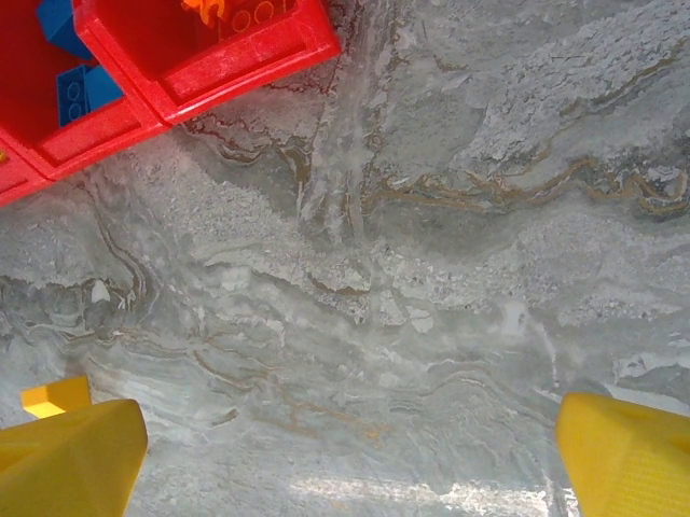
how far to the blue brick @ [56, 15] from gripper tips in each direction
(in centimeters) 21.1 left, 10.3 up, 28.2 forward
